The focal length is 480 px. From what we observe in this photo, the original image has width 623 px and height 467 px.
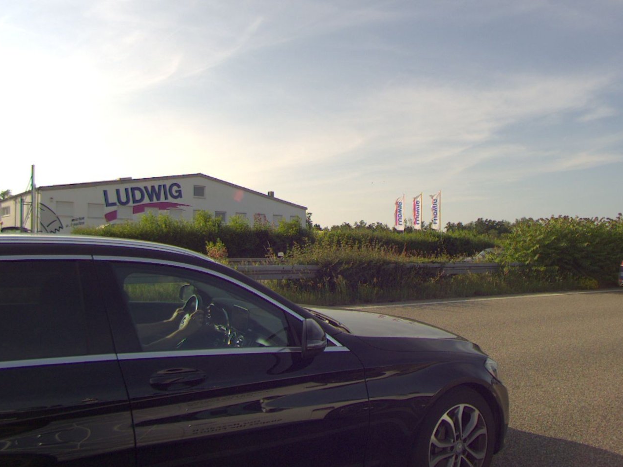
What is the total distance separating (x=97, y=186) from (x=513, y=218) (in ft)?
127

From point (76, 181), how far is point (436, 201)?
116ft

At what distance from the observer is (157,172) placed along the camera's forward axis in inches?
1895

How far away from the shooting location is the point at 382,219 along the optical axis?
1404 inches

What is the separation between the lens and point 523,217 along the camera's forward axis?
16.2 meters

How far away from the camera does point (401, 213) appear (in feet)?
183

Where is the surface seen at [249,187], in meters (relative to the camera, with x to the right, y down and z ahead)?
(-7.16, -5.08, 55.69)

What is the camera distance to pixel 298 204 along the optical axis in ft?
199

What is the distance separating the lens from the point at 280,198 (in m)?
58.7

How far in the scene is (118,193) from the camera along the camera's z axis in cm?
4568

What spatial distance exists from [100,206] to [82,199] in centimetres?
172

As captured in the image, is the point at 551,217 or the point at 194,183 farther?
the point at 194,183

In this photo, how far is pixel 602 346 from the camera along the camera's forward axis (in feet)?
21.9

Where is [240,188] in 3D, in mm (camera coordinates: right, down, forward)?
(-8082, -4893, 54915)

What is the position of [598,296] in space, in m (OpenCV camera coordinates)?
(7.20, 1.53, 12.14)

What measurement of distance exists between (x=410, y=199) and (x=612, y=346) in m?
47.4

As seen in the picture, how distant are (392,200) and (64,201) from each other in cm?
3356

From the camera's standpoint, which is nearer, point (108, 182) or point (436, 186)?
point (108, 182)

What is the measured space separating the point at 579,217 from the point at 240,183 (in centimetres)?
4190

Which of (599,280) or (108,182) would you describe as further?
(108,182)

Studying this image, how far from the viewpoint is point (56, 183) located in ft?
138

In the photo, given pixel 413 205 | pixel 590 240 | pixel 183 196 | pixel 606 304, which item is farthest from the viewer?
pixel 413 205

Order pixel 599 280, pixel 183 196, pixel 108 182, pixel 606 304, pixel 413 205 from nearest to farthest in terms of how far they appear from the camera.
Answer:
pixel 606 304 → pixel 599 280 → pixel 108 182 → pixel 183 196 → pixel 413 205
